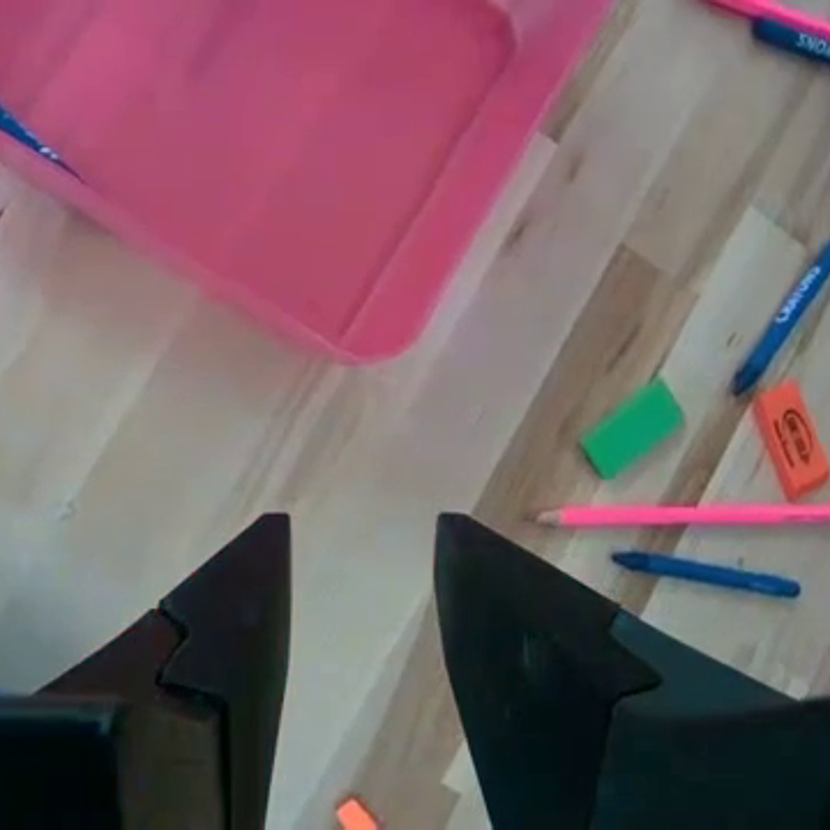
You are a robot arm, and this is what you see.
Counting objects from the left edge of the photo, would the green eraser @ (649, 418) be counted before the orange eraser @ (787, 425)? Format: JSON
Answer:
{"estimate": "yes"}
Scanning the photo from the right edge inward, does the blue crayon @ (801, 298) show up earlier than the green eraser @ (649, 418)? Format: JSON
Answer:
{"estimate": "yes"}
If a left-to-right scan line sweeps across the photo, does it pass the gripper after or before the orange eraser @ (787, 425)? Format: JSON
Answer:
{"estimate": "before"}
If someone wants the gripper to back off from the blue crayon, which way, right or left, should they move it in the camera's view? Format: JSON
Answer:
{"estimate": "left"}
